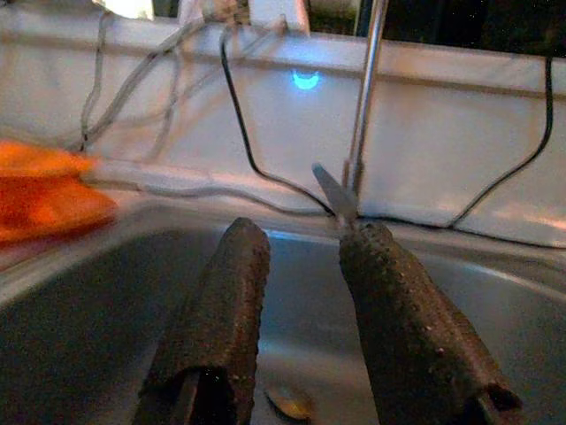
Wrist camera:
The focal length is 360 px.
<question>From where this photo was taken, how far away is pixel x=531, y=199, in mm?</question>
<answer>483mm</answer>
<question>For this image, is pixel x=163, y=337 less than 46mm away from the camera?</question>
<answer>No</answer>
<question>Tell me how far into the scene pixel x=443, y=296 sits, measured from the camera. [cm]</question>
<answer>7.1cm</answer>
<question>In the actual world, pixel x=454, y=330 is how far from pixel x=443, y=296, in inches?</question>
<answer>0.4in</answer>
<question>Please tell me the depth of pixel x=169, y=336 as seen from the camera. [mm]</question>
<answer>64mm</answer>
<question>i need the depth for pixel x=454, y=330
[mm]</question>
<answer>62mm</answer>
